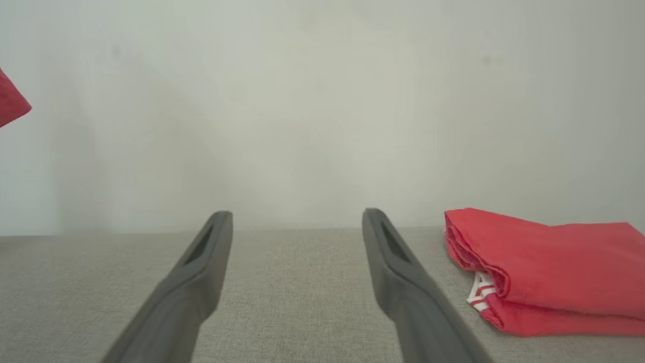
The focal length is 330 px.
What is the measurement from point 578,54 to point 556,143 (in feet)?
0.431

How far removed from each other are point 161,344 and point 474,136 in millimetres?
560

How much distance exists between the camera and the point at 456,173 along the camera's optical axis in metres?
0.554

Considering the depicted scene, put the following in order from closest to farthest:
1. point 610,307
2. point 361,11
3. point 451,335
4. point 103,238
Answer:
point 451,335 → point 610,307 → point 103,238 → point 361,11

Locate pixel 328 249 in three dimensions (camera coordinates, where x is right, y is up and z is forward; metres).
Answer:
(0.007, -0.077, 0.367)

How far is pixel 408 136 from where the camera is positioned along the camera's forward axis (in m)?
0.540

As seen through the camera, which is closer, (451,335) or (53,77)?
(451,335)

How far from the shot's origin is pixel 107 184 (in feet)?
1.893

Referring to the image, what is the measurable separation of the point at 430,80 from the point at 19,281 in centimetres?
57.5

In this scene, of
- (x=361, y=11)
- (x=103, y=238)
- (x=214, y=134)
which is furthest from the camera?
(x=214, y=134)

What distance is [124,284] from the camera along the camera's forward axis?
300mm

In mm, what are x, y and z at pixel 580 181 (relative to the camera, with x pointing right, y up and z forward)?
(430, 0, 552)

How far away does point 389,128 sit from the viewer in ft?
1.760

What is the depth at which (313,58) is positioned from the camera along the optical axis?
0.509m

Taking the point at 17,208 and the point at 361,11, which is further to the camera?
the point at 17,208

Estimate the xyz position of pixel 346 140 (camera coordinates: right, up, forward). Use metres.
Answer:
(0.040, 0.068, 0.544)

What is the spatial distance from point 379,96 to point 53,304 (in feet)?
1.575

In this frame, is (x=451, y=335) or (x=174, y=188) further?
(x=174, y=188)

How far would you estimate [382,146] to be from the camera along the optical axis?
1.788ft

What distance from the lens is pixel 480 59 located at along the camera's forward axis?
50.5 cm

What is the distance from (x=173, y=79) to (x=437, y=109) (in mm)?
417

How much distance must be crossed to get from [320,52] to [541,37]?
1.055 ft

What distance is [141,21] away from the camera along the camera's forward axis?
49.8cm
